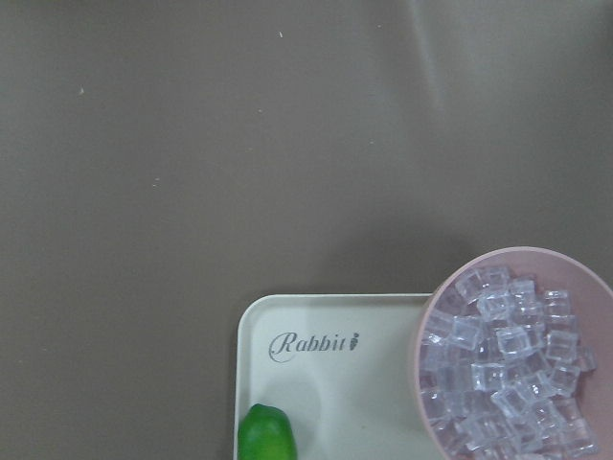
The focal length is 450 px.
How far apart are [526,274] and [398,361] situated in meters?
0.145

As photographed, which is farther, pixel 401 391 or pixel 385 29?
pixel 385 29

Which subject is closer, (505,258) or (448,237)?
(505,258)

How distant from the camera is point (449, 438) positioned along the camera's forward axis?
0.373 metres

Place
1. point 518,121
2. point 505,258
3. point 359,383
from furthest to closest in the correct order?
point 518,121
point 359,383
point 505,258

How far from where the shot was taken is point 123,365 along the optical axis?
15.90 inches

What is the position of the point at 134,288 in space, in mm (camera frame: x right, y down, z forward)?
(-162, 53, 419)

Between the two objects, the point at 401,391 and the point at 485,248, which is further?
the point at 485,248

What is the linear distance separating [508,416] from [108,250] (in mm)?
390

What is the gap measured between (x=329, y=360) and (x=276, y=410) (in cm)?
7.0

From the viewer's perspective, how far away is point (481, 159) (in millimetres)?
494

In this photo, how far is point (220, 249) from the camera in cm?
43.7

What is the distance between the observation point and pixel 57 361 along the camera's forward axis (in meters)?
0.398

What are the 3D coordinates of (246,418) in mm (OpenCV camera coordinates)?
(-52, 159, 381)

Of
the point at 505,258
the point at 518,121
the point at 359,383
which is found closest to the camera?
the point at 505,258

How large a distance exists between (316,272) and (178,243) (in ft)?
0.452

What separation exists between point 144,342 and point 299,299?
149 mm

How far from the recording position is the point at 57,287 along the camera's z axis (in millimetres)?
410

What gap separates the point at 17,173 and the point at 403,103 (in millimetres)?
401

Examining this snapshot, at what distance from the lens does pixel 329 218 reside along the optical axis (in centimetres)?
45.8

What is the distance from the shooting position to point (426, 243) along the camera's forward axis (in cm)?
46.6

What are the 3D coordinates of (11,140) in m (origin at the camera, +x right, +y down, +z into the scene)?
(-0.288, -0.090, 0.432)

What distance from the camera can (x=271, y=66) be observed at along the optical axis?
1.586 ft
